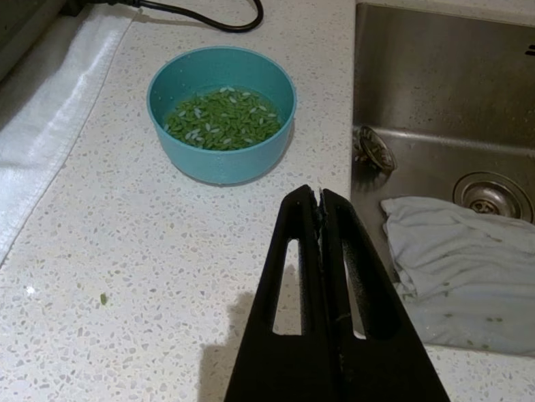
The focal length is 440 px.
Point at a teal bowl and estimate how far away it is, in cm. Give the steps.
Location: (210, 68)
Edge pixels: (221, 46), (221, 184)
Size in the image = 184 - 46 = 138 px
Actual size ~ 10.6 cm
Distance from the camera = focal length * actual size / size in the image = 440 * 10.6 / 138 = 33.8 cm
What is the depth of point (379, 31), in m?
0.489
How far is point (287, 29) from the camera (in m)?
0.432
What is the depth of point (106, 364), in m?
0.269
